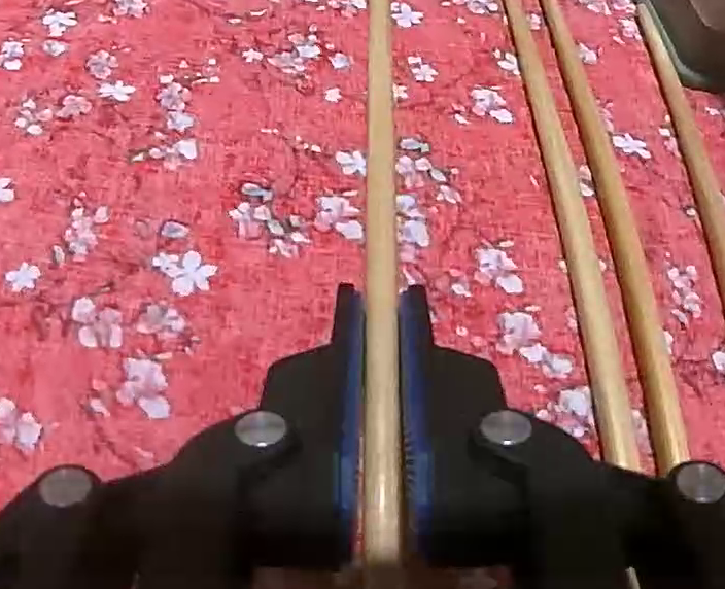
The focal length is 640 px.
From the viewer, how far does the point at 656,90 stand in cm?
17.4

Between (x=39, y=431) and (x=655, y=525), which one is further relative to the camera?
(x=39, y=431)

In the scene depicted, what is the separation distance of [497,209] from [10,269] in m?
0.116

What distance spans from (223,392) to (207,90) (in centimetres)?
8.2

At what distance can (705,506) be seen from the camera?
0.223 feet

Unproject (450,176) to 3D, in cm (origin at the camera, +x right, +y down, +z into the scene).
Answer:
(2.2, -2.9, 15.2)

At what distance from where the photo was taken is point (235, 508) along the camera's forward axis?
72 millimetres

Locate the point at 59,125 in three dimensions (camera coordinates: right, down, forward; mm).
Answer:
(-80, -41, 148)

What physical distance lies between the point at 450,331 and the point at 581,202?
48 millimetres

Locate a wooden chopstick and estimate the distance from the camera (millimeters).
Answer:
(379, 120), 151 millimeters

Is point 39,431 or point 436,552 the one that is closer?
point 436,552

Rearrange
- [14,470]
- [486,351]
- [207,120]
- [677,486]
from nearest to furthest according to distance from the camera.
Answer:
[677,486]
[14,470]
[486,351]
[207,120]

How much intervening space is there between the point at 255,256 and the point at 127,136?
0.160 ft

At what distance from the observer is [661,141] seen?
0.164 m

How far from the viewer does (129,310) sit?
12.9cm

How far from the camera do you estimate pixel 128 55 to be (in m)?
0.162

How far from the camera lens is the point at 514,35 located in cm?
17.8

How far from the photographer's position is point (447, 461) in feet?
0.267
